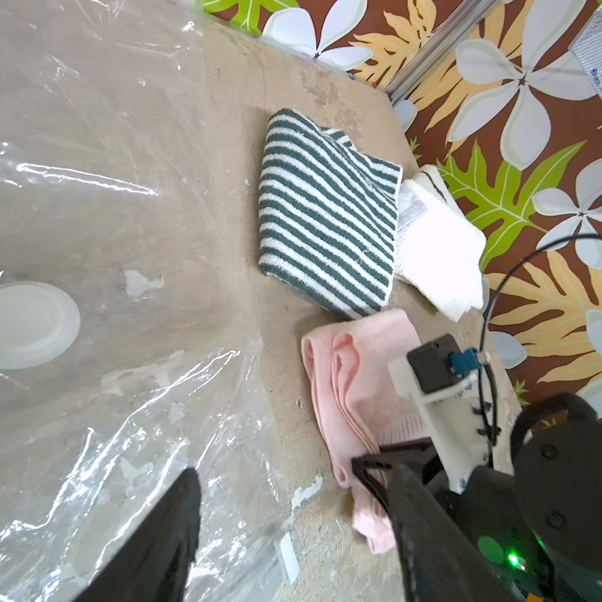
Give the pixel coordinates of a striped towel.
<321, 209>
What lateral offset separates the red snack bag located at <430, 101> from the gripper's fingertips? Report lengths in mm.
No red snack bag in view.
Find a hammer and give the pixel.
Can't see any hammer.
